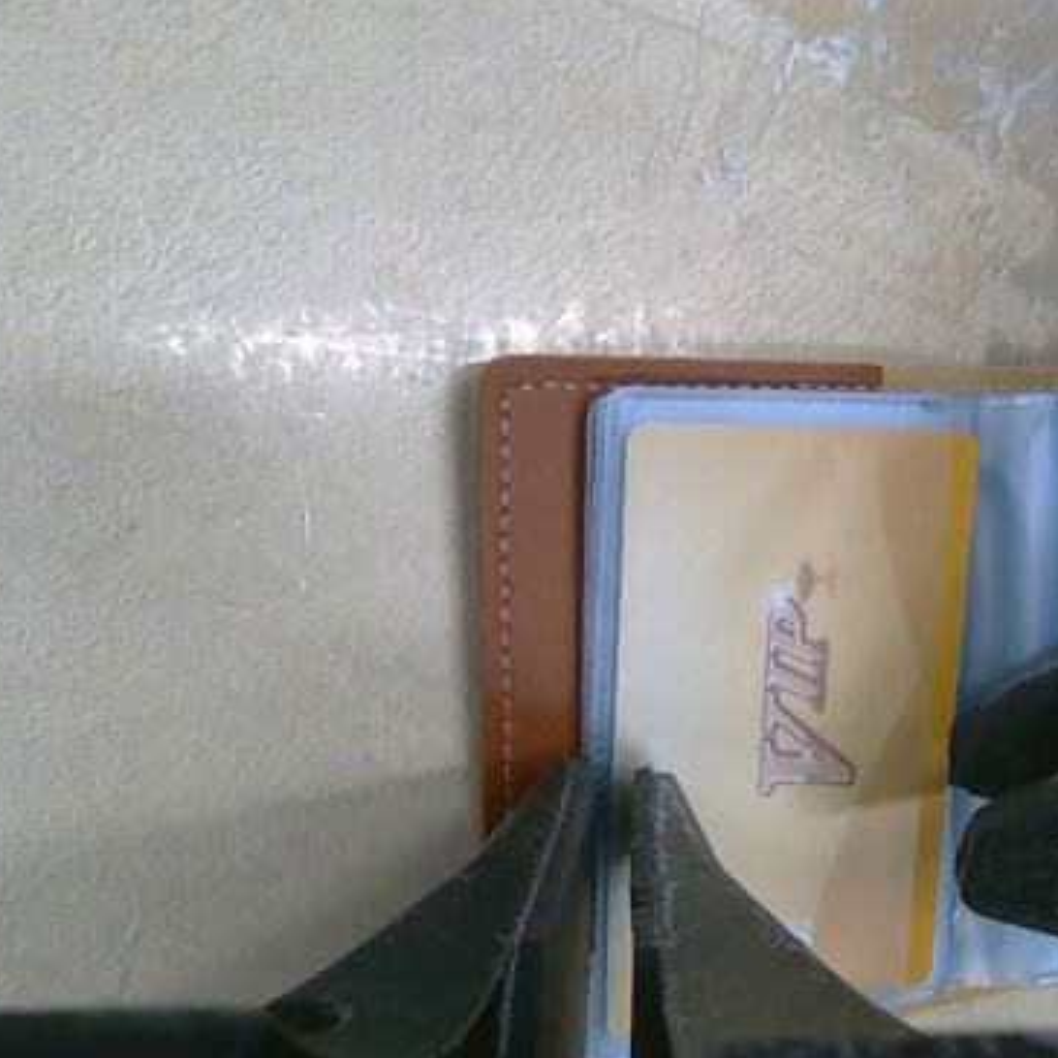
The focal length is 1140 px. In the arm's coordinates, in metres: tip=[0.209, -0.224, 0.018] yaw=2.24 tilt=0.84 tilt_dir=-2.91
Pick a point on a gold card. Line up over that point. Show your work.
Gold card: at (792, 556)
Spot straight below the gripper: (604, 791)
Gap right in the picture ≈ 0.027 m
Gap up in the picture ≈ 0.031 m
Picture right, in the arm's axes = (cos(yaw), sin(yaw)) = (cos(2.24), sin(2.24)) = (-0.620, 0.784)
Picture up, in the arm's axes = (-sin(yaw), cos(yaw)) = (-0.784, -0.620)
Move = gap right × picture right + gap up × picture up = 0.027 × (-0.620, 0.784) + 0.031 × (-0.784, -0.620) = (-0.041, 0.002) m
New position = tip + move = (0.209, -0.224) + (-0.041, 0.002) = (0.168, -0.222) m
Distance to move = √((-0.041)² + 0.002²) = 0.041 m
Lined up before moving (within 0.02 m)? 0.041 ≥ 0.02, so no
